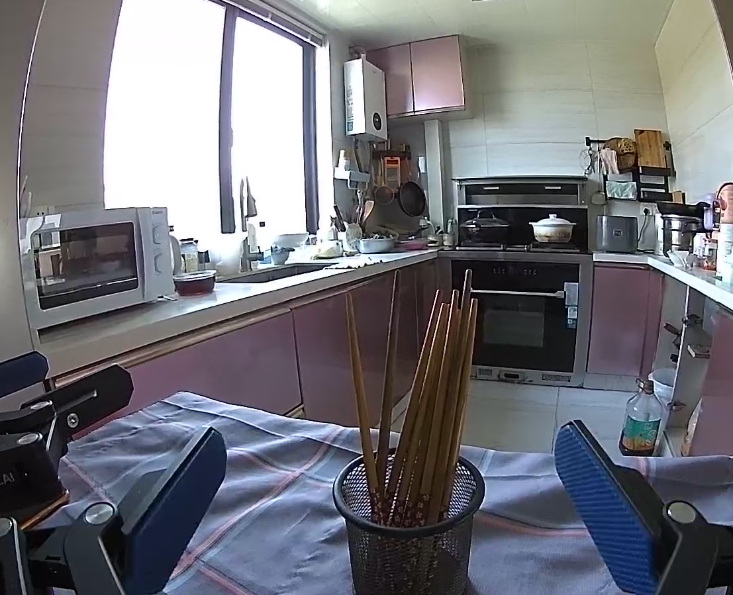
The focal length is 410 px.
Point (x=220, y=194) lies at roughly 1790 mm from the camera.
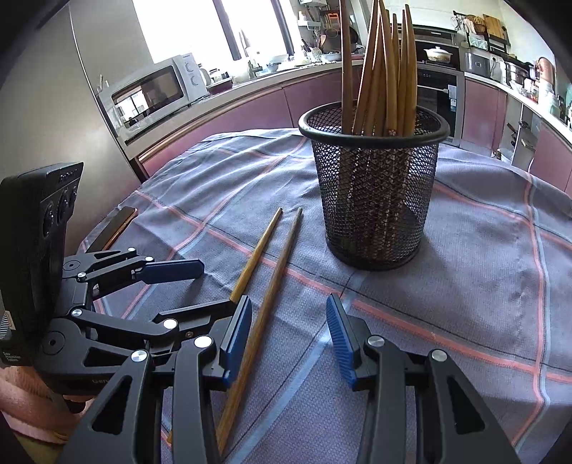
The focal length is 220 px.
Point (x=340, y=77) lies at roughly 1168 mm from the camera.
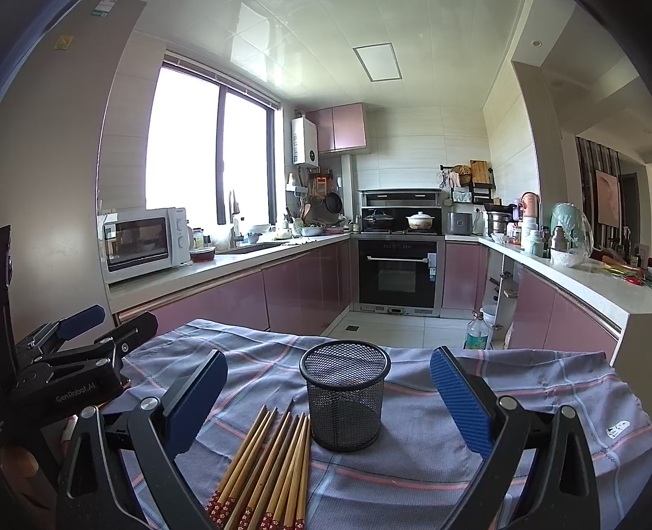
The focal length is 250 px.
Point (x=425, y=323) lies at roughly 2180 mm from the camera.
